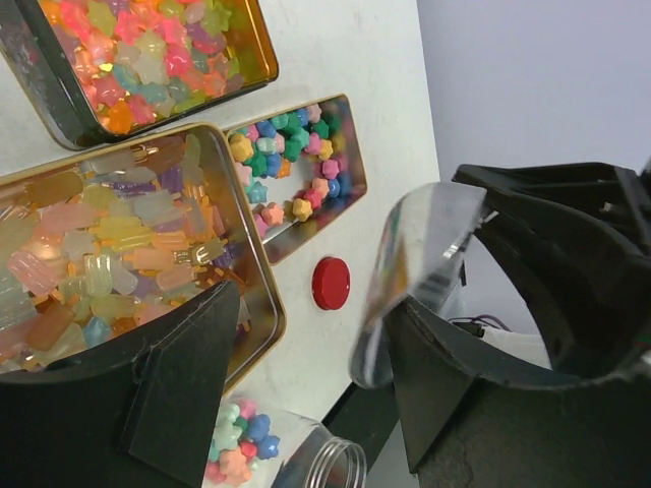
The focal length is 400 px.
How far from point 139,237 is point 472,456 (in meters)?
0.261

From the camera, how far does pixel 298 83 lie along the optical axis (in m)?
0.435

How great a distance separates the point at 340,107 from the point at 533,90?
460 millimetres

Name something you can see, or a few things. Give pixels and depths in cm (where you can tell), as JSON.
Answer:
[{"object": "star tin", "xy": [357, 154], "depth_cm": 47.6}, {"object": "candies", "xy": [296, 164], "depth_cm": 43.2}, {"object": "clear round jar", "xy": [296, 458]}]

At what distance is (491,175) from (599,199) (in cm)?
5.4

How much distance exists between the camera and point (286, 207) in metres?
0.419

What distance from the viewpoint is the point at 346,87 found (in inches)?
20.30

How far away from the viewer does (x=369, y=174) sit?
1.870ft

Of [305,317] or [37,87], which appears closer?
[37,87]

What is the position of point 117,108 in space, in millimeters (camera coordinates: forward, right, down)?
(264, -137, -93)

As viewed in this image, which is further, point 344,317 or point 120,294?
point 344,317

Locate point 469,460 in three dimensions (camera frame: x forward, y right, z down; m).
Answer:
(0.066, 0.024, 0.035)

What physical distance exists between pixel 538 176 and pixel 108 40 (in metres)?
0.280

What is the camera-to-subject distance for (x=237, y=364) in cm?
31.6

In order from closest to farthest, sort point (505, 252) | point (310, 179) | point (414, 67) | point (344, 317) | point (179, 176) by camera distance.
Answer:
point (505, 252) → point (179, 176) → point (310, 179) → point (344, 317) → point (414, 67)

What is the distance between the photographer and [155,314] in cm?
28.5

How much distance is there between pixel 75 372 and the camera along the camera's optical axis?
0.217ft

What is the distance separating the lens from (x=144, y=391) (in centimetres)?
7.6
